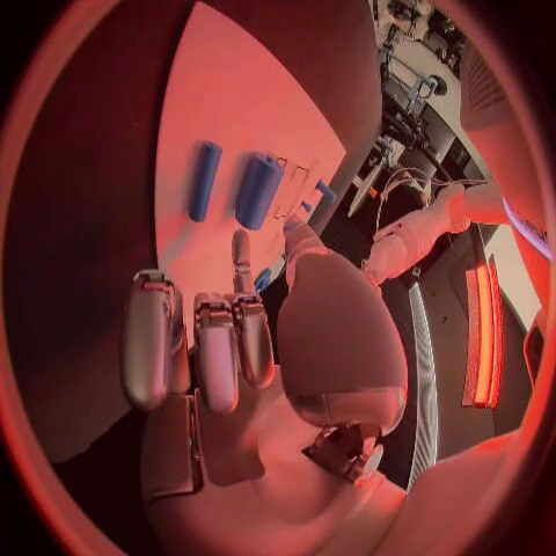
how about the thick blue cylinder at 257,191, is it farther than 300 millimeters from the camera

No.

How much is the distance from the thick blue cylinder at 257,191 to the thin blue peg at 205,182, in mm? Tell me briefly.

Just about 54 millimeters.

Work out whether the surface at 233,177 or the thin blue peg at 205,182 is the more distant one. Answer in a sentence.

The surface at 233,177 is farther.

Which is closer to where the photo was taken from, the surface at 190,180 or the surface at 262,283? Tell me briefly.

Should be the surface at 190,180.

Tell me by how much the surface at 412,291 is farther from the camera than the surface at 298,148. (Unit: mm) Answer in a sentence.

My estimate is 2055 millimeters.

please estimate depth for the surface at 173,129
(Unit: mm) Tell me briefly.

Around 68 millimeters.

